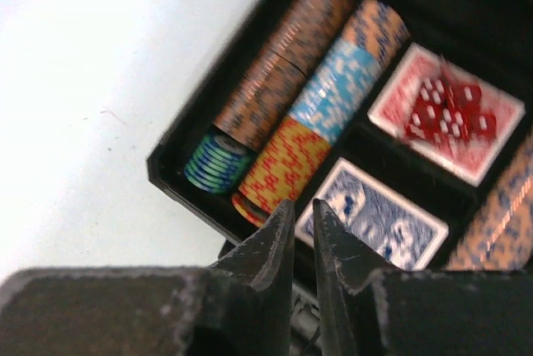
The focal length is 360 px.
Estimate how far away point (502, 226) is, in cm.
22.5
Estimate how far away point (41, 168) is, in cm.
32.4
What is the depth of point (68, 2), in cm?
34.0
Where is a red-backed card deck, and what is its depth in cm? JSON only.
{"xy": [465, 158], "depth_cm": 24.9}
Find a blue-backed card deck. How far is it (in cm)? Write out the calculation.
Position in the image: (403, 232)
Edge pixels: (323, 182), (434, 253)
Apparent span = sqrt((434 - 323)^2 + (253 - 182)^2) = 132 px
Real span: about 9.1 cm
Depth = focal length * real span / apparent span = 360 * 9.1 / 132 = 24.8 cm
